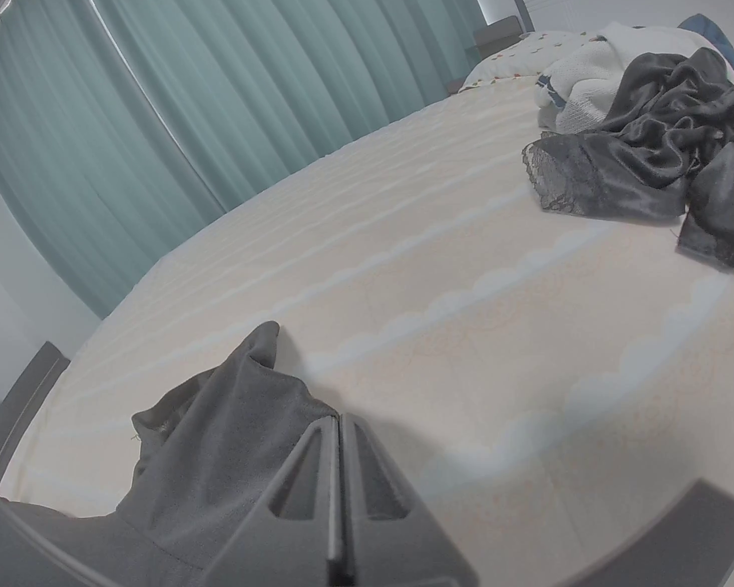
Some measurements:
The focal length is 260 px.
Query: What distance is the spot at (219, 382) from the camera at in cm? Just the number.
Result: 13.6
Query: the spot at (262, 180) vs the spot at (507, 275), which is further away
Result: spot at (262, 180)
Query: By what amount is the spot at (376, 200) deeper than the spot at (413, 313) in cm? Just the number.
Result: 15.7
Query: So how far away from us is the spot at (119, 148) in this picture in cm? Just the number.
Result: 92.3
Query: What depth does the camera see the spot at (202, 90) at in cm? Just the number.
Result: 89.4
